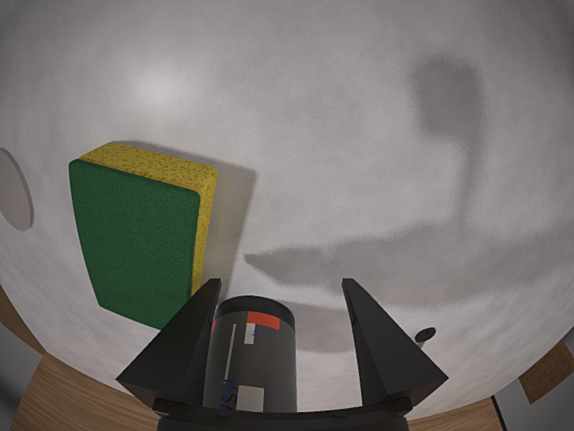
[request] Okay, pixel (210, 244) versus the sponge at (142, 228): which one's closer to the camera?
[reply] The sponge at (142, 228).
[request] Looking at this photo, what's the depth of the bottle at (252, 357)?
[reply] 12.9 centimeters.
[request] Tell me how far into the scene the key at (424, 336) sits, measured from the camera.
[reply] 20.6 centimeters.
